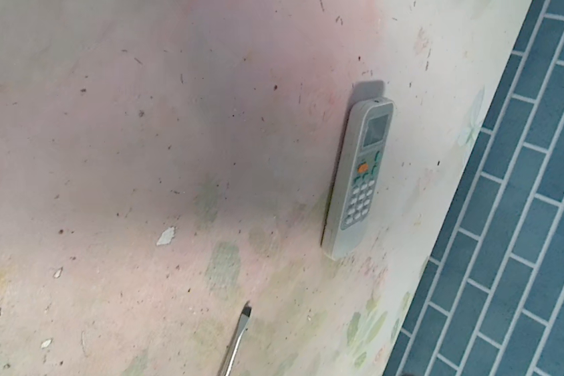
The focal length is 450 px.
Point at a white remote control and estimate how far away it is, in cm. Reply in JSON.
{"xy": [372, 112], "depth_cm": 36.1}
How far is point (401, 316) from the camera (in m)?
0.682
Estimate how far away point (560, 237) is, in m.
0.653
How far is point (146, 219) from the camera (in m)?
0.241
